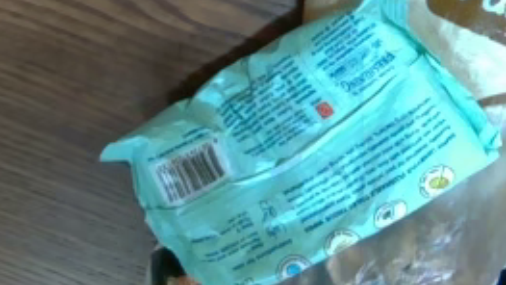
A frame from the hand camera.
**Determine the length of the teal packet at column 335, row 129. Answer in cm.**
11.6

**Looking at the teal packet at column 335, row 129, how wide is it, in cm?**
7.3

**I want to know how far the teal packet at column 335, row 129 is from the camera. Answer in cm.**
21.4

